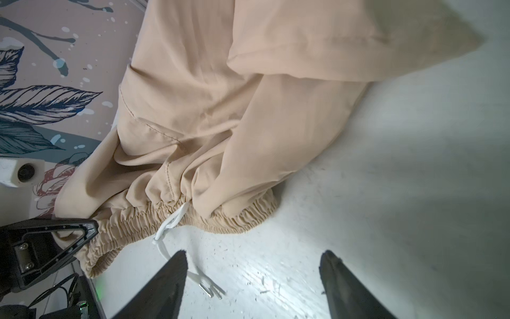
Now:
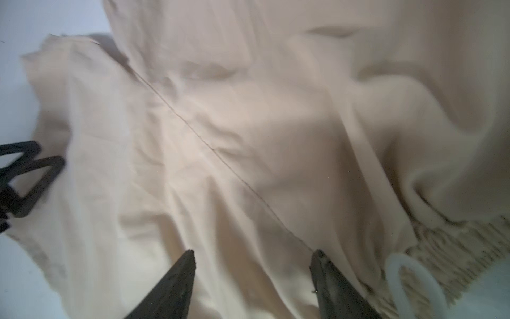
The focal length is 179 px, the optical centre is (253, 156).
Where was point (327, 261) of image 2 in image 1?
on the gripper
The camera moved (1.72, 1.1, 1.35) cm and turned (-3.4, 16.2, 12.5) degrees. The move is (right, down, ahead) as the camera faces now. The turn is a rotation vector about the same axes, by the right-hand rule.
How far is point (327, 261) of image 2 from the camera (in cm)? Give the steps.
In image 1: it moves with the camera, so can't triangulate
Depth by eye ≈ 8.1 cm
